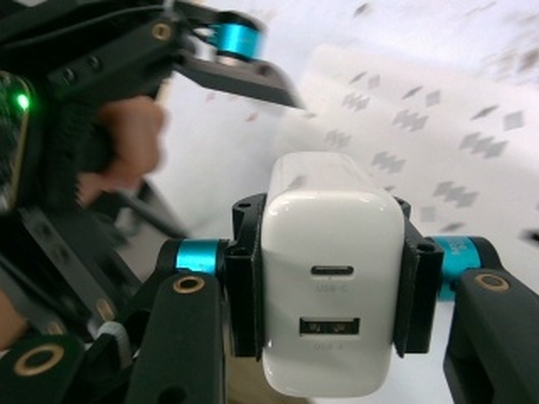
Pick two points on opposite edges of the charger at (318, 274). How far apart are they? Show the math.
True size ~ 2.9 cm
Edge pixels: (265, 274), (398, 274)
Size in pixels = 398 - 265 = 133 px
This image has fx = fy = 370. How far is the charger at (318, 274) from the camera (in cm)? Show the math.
Distance from the camera = focal length * true size / size in pixels = 370 * 2.9 / 133 = 8.1 cm
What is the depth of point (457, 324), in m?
0.072
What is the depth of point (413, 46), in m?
0.234
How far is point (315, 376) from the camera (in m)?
0.087
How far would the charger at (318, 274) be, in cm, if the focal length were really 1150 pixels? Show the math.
Distance from the camera = focal length * true size / size in pixels = 1150 * 2.9 / 133 = 25.1 cm
